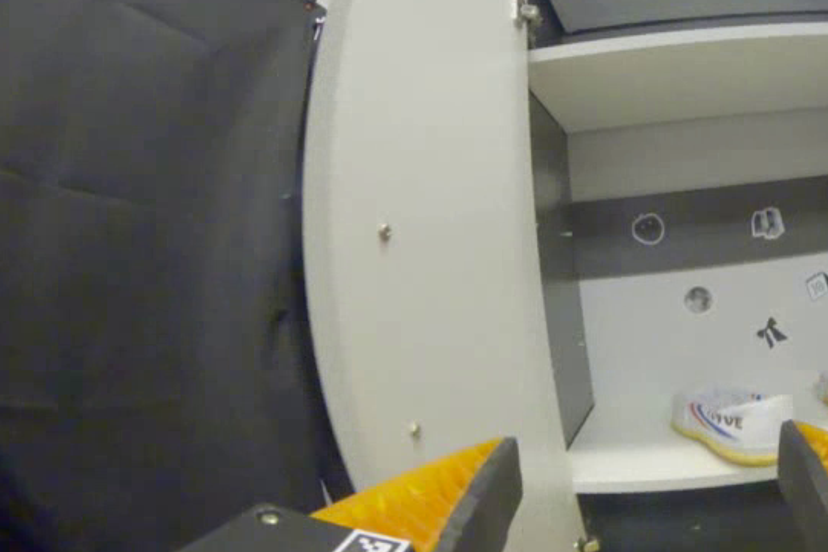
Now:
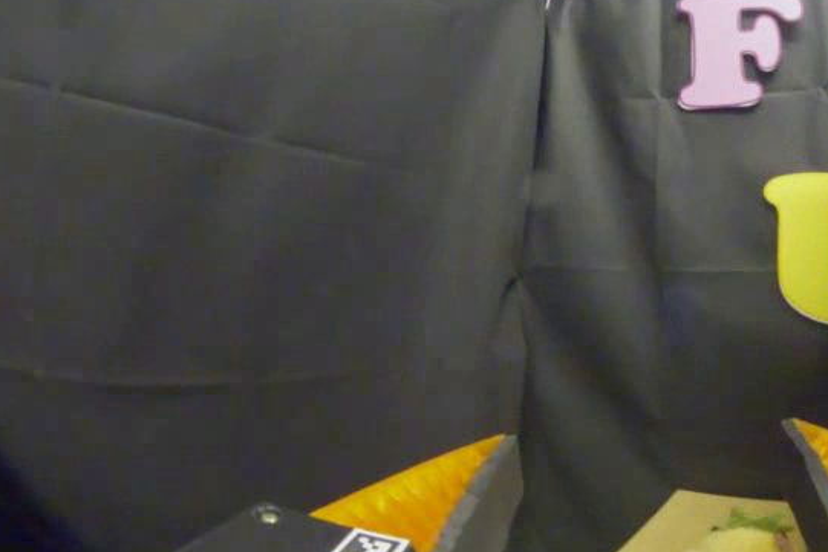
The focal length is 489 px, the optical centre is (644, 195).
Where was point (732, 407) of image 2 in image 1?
hidden
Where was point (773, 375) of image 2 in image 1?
hidden
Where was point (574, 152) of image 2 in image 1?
hidden
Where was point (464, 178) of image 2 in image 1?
[225, 213]
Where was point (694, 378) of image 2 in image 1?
hidden
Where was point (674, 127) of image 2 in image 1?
hidden
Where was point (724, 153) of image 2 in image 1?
hidden
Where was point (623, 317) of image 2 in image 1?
hidden
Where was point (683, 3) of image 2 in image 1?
hidden
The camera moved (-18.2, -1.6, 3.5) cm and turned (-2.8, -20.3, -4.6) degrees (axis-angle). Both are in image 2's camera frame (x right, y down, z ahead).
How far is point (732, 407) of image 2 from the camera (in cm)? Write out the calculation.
Match in image 1: hidden, so can't triangulate
Depth ≈ 93.7 cm
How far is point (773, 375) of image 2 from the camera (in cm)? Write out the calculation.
Match in image 1: hidden, so can't triangulate
Depth ≈ 92.8 cm
